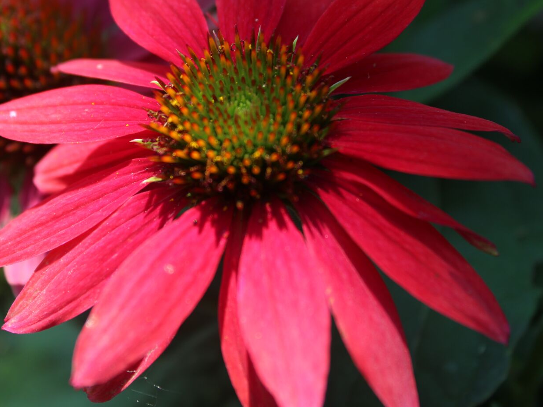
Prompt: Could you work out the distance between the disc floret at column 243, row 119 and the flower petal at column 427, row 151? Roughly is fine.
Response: approx. 3cm

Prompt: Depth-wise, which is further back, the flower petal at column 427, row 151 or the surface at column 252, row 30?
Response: the surface at column 252, row 30

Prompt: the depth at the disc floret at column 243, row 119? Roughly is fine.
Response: approx. 14cm

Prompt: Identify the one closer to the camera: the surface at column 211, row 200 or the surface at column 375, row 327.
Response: the surface at column 375, row 327

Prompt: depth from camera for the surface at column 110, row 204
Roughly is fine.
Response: approx. 14cm

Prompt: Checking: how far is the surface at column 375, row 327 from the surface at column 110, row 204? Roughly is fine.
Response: approx. 5cm

